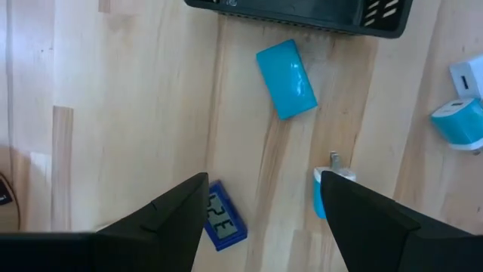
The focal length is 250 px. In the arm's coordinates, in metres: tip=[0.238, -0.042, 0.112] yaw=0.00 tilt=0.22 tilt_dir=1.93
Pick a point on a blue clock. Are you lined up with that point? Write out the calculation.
Blue clock: pixel (225, 217)
Spot straight below the gripper: (265, 139)
Error right in the image ≈ -0.038 m
Error up in the image ≈ -0.075 m
Image right, in the arm's axes = (cos(yaw), sin(yaw)) = (cos(0.00), sin(0.00)) = (1.000, 0.000)
Image up, in the arm's axes = (-sin(yaw), cos(yaw)) = (0.000, 1.000)
Move = error right · image right + error up · image up = -0.038 · (1.000, 0.000) + (-0.075) · (0.000, 1.000) = (-0.038, -0.075) m
New position = tip + move = (0.238, -0.042) + (-0.038, -0.075) = (0.200, -0.117) m
Length of the move = √((-0.038)² + (-0.075)²) = 0.084 m
Lined up (within 0.02 m)? 0.084 ≥ 0.02, so no
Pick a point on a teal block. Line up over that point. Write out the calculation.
Teal block: pixel (287, 79)
Spot straight below the gripper: (265, 139)
Error right in the image ≈ 0.018 m
Error up in the image ≈ 0.054 m
Image right, in the arm's axes = (cos(yaw), sin(yaw)) = (cos(0.00), sin(0.00)) = (1.000, 0.000)
Image up, in the arm's axes = (-sin(yaw), cos(yaw)) = (0.000, 1.000)
Move = error right · image right + error up · image up = 0.018 · (1.000, 0.000) + 0.054 · (0.000, 1.000) = (0.018, 0.054) m
New position = tip + move = (0.238, -0.042) + (0.018, 0.054) = (0.256, 0.012) m
Length of the move = √(0.018² + 0.054²) = 0.057 m
Lined up already (within 0.02 m)? 0.057 ≥ 0.02, so no
